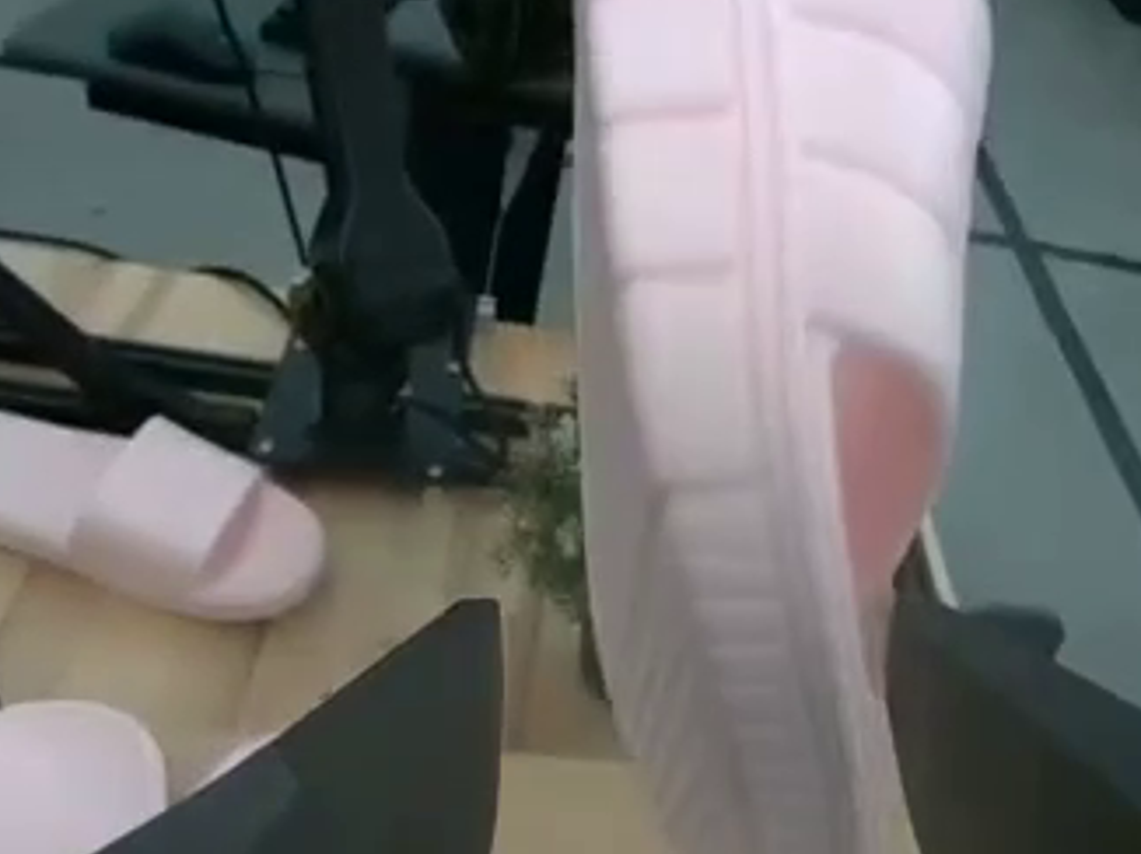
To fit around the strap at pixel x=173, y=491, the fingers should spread 2.9 inches.
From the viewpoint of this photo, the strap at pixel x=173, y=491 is 24.8 inches away.
